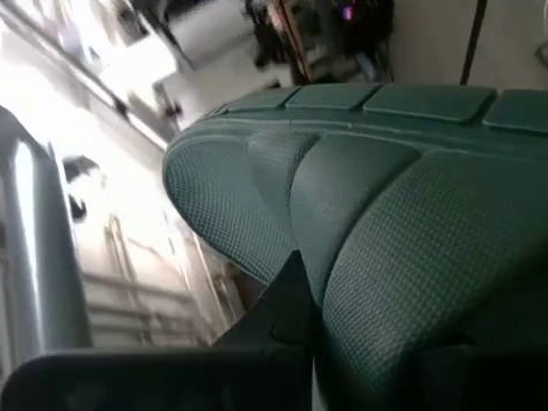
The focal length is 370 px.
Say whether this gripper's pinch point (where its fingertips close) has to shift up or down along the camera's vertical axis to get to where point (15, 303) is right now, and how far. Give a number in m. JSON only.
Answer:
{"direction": "down", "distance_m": 0.441}

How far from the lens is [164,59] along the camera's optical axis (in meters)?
4.547

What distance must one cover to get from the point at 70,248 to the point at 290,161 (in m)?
2.281

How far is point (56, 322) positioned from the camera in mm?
1792

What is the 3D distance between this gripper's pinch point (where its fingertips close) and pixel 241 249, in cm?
3.7

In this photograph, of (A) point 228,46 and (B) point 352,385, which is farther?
(A) point 228,46

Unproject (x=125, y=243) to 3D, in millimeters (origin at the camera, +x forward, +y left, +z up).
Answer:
(3478, 1358, -349)

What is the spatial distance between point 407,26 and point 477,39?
94.8 cm

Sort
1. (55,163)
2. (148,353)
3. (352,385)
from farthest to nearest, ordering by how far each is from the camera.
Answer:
1. (55,163)
2. (352,385)
3. (148,353)

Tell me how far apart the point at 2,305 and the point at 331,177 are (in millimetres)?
2360

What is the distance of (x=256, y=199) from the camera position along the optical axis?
126mm

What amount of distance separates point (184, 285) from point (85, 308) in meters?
2.039

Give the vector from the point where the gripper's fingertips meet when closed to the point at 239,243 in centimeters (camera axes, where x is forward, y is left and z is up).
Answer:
(2.6, 2.8, 0.4)

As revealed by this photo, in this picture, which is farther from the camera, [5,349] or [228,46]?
[228,46]

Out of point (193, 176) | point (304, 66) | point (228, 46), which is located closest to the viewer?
point (193, 176)

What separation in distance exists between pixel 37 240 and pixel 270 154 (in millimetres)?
2219

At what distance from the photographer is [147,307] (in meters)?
3.214

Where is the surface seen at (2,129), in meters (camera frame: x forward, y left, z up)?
(2.219, 1.570, 0.441)

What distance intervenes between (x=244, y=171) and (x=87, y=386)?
96 millimetres

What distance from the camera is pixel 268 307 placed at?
7.0cm

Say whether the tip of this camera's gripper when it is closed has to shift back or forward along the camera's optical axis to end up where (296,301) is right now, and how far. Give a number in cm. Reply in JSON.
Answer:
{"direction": "back", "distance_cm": 3.6}

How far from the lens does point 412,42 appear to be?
3049mm

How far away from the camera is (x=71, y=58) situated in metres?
2.567

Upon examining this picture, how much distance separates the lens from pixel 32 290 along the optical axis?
72.01 inches

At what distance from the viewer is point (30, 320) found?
176.1 centimetres

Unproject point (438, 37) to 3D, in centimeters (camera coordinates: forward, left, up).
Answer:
(259.8, -119.3, 121.6)
